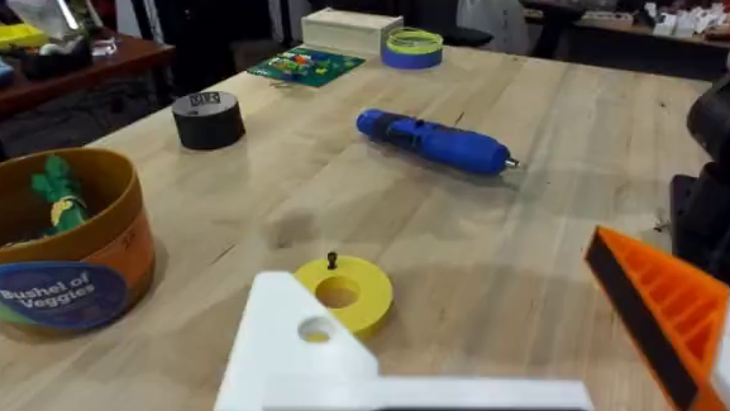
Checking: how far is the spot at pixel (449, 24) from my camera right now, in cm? 154.4
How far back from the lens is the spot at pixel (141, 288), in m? 0.387
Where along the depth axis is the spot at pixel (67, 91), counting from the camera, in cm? 117.5
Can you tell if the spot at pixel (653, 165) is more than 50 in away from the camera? nope
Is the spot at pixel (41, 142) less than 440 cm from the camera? yep
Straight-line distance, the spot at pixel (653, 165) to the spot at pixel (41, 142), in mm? 3164
